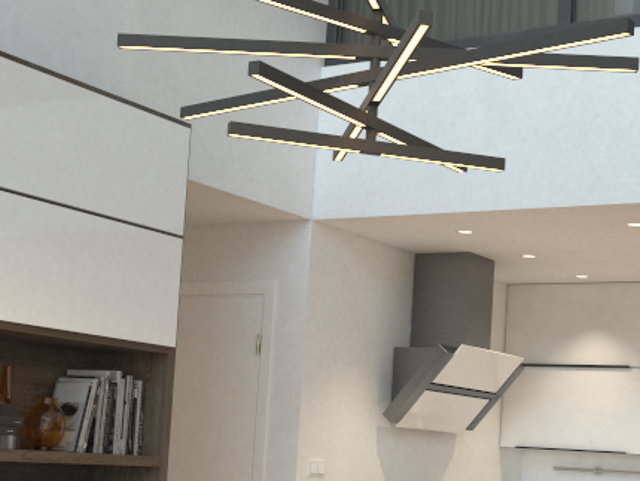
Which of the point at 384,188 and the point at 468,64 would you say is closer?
the point at 468,64

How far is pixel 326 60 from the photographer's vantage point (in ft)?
20.0

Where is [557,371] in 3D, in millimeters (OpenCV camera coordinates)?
(1343, 741, 7421)

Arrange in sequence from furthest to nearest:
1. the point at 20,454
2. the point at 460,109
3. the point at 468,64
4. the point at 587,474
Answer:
1. the point at 587,474
2. the point at 460,109
3. the point at 20,454
4. the point at 468,64

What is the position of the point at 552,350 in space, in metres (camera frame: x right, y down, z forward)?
(1.32, 0.63, 7.46)

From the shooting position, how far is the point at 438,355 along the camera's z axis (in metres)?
6.24

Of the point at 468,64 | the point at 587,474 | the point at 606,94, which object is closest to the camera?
the point at 468,64

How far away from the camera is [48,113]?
13.5 feet

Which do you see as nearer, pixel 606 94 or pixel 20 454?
pixel 20 454

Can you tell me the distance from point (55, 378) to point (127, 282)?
0.47 meters

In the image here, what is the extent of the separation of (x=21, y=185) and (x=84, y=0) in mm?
1033

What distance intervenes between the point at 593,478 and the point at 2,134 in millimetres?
4680

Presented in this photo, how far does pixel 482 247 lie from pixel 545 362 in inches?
51.6

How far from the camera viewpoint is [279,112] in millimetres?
5783

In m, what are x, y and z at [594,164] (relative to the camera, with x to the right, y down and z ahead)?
(1.09, -0.30, 5.27)

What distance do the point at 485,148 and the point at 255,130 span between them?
9.79 ft

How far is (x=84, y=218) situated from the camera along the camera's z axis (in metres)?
4.23

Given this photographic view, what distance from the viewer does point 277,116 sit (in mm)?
5774

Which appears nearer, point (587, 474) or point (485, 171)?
point (485, 171)

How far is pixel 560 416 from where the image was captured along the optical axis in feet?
24.2

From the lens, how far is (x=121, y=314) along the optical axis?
436cm

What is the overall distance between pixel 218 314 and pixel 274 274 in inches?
14.1

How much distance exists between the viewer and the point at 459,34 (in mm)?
5766
